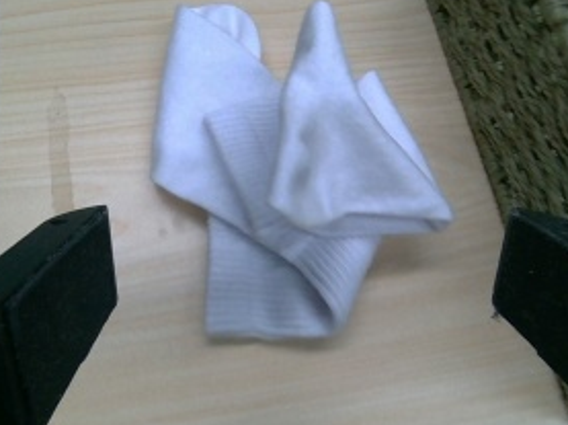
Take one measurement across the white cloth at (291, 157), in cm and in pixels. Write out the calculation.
True size ≈ 10.6 cm
Edges: (183, 196), (401, 118)
Apparent size = √((401 - 183)² + (196 - 118)²) = 232 px
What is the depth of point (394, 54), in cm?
24.7
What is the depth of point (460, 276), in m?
0.209
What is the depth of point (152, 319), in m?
0.194
